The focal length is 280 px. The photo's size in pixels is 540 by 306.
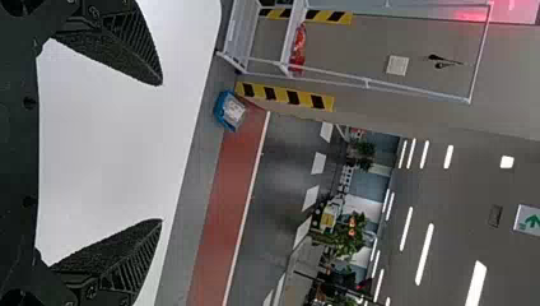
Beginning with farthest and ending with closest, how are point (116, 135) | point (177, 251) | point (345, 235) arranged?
point (345, 235)
point (177, 251)
point (116, 135)

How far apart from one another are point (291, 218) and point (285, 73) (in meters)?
4.340

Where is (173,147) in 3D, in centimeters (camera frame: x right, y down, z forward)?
(-15.8, -0.8, 45.2)

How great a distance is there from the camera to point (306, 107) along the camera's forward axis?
2097 millimetres

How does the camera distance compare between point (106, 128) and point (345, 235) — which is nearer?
point (106, 128)

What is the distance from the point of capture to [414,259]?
21.090 feet

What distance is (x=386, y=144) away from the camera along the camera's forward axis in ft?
47.546

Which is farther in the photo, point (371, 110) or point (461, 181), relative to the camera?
point (461, 181)

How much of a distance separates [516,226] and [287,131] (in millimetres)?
2695

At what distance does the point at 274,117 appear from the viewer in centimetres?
339.3

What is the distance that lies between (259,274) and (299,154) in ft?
7.212

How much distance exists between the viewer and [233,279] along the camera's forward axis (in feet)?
10.999

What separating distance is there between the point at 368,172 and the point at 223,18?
46.848ft

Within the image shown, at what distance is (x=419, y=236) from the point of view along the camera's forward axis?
6.430 metres

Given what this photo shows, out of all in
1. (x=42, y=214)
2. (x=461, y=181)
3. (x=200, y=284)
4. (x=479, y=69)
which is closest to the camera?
(x=42, y=214)

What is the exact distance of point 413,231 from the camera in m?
7.169

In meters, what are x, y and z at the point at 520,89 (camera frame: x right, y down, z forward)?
(1.489, -0.369, 1.626)

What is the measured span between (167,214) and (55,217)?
0.614 feet

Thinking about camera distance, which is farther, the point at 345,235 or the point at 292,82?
the point at 345,235

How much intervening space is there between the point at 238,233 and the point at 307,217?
203.53 inches

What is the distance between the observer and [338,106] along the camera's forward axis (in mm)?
2003

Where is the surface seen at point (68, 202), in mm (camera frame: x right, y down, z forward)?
(-229, 57, 310)

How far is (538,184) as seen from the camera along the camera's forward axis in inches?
105.84
